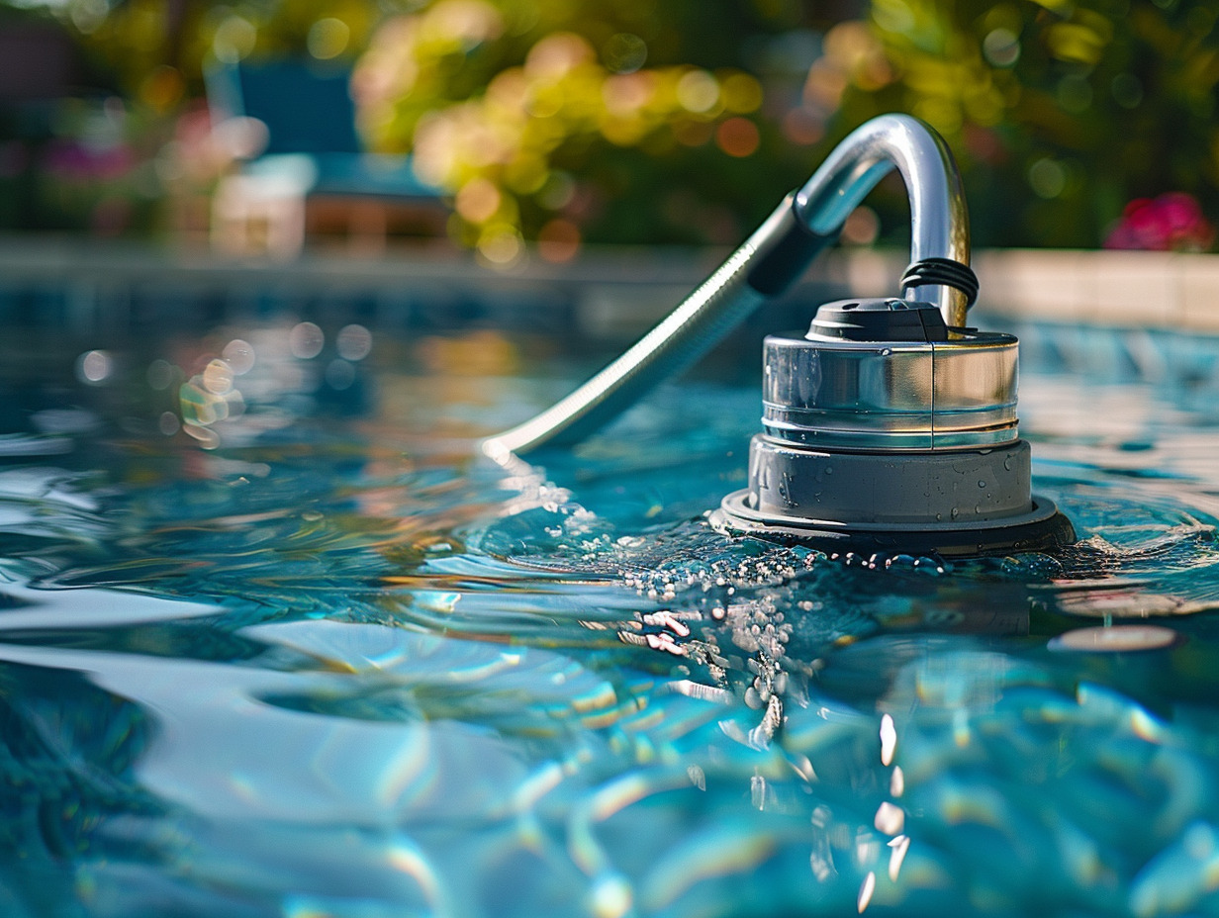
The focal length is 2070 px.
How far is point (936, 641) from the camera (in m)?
1.000
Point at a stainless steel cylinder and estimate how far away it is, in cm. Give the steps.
Position in the image: (891, 392)
Edge pixels: (762, 392), (1015, 394)
Apparent span = √((1015 − 762)² + (394 − 392)²) = 253 px
Real span ≈ 13.7 cm
Distance from the camera = focal length × real span / apparent span = 2070 × 13.7 / 253 = 112.1 cm
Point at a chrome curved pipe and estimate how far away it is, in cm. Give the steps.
Position in the image: (776, 272)
Edge pixels: (494, 459), (951, 155)
Apparent span = √((951 − 494)² + (459 − 155)²) = 549 px
Real span ≈ 33.7 cm
Distance from the camera = focal length × real span / apparent span = 2070 × 33.7 / 549 = 127.1 cm
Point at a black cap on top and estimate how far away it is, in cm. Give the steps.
Position in the image: (879, 321)
Edge pixels: (813, 320), (947, 326)
Apparent span = √((947 − 813)² + (326 − 320)²) = 134 px
Real span ≈ 7.3 cm
Distance from the camera = focal length × real span / apparent span = 2070 × 7.3 / 134 = 112.8 cm
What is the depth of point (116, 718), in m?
0.916
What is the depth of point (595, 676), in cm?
96.6
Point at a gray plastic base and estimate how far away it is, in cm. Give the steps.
Position in the image: (904, 534)
Edge pixels: (712, 522), (1073, 536)
Apparent span = √((1073 − 712)² + (536 − 522)²) = 361 px
Real span ≈ 19.7 cm
Distance from the camera = focal length × real span / apparent span = 2070 × 19.7 / 361 = 113.0 cm
